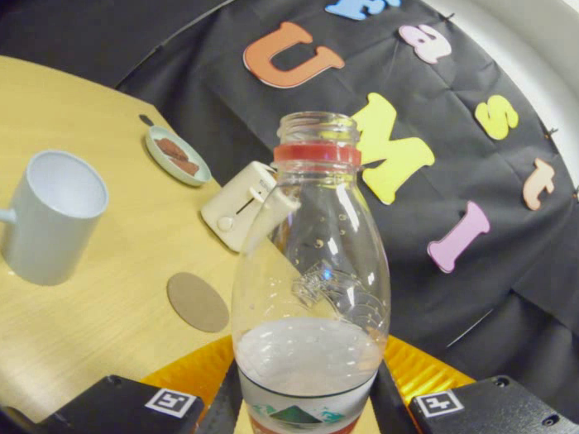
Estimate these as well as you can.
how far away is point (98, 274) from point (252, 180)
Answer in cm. ~31.4 centimeters
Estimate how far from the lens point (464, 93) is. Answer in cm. I'd estimate 81.8 centimeters.
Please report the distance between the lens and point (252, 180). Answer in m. Roughly 0.476 meters from the viewpoint.
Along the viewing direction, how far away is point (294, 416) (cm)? The depth is 7.8 centimeters.
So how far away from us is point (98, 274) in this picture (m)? About 0.239 meters.
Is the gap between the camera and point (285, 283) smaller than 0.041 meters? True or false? false
